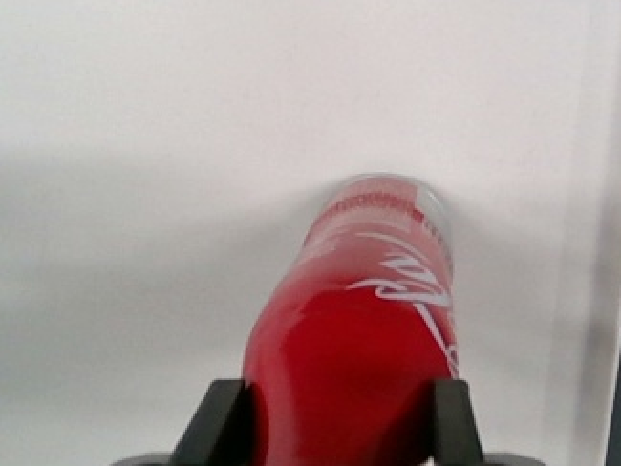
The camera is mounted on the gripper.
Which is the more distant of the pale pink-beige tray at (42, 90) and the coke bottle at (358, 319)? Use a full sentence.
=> Of the pale pink-beige tray at (42, 90) and the coke bottle at (358, 319), the one sitting further away is the pale pink-beige tray.
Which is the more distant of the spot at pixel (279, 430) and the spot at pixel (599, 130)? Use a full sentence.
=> Of the spot at pixel (279, 430) and the spot at pixel (599, 130), the one sitting further away is the spot at pixel (599, 130).
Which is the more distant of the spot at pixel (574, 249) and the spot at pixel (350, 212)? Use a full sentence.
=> Of the spot at pixel (574, 249) and the spot at pixel (350, 212), the one sitting further away is the spot at pixel (574, 249).
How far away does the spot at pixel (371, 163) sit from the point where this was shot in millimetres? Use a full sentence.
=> From where the picture was taken, the spot at pixel (371, 163) is about 283 mm away.
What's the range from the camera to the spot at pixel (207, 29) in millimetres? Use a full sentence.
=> The spot at pixel (207, 29) has a depth from the camera of 275 mm.
